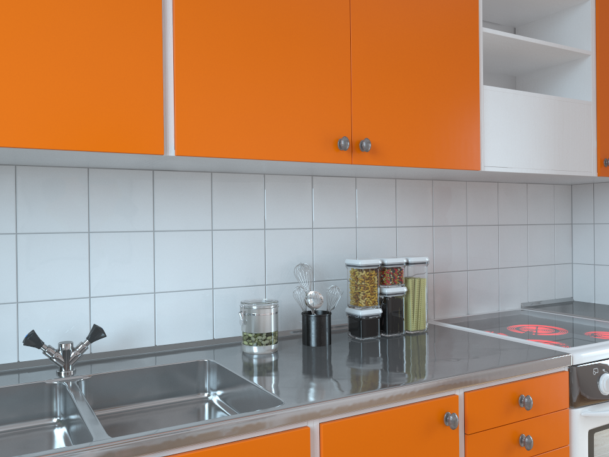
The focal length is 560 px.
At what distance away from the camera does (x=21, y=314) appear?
149cm

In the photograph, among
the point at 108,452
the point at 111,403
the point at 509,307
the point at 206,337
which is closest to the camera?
the point at 108,452

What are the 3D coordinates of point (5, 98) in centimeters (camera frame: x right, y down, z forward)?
(-63, -27, 116)

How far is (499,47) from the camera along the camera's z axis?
207 centimetres

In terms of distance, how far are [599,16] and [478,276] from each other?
43.9 inches

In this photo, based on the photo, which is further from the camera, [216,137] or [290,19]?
[290,19]

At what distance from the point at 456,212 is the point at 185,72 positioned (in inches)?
53.3

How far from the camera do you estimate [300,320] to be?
193cm

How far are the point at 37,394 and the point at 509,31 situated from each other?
230 cm

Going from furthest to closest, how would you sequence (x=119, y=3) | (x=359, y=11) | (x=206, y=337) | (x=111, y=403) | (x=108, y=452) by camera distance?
(x=206, y=337) > (x=359, y=11) > (x=111, y=403) > (x=119, y=3) > (x=108, y=452)

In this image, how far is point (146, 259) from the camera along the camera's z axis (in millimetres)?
1665

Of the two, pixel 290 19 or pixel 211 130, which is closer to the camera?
pixel 211 130

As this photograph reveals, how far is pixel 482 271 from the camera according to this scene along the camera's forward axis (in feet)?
7.81

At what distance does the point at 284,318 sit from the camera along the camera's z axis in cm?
190

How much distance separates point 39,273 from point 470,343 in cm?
129

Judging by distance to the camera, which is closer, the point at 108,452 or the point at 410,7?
the point at 108,452

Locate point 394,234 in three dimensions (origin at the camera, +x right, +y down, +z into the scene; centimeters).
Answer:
(34, 2, 214)

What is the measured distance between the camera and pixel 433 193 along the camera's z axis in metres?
2.24

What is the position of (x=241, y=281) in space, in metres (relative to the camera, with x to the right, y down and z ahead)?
(-0.21, 0.17, 1.82)

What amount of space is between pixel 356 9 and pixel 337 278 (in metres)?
0.90

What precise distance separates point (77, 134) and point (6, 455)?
71 centimetres

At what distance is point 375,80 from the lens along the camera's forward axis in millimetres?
1647

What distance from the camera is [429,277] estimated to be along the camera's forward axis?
223cm
